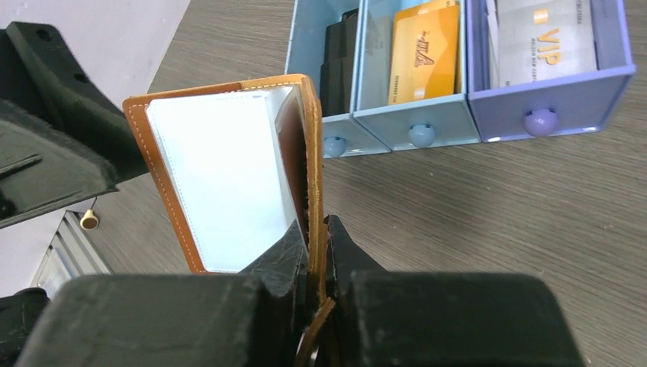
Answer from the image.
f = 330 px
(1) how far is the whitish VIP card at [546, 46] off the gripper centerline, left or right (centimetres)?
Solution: 15.6 centimeters to the right
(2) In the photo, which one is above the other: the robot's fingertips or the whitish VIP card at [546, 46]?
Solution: the whitish VIP card at [546, 46]
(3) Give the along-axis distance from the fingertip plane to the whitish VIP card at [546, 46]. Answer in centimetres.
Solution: 13.6 centimeters
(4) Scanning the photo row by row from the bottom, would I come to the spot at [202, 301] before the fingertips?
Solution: yes
